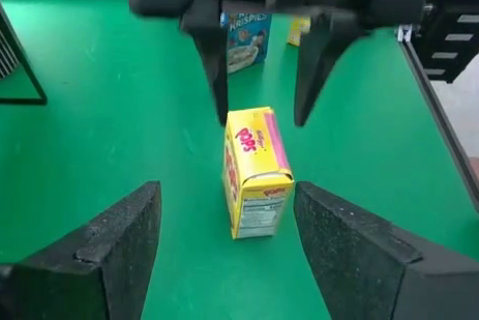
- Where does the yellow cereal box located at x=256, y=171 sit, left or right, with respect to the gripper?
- The answer is right.
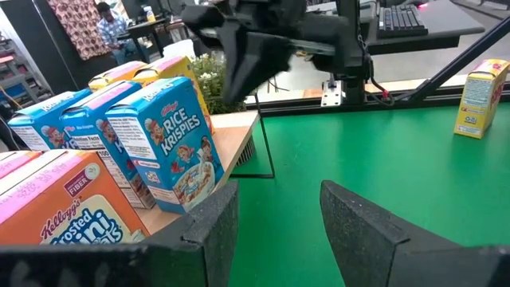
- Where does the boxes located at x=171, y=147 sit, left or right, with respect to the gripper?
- The answer is left.
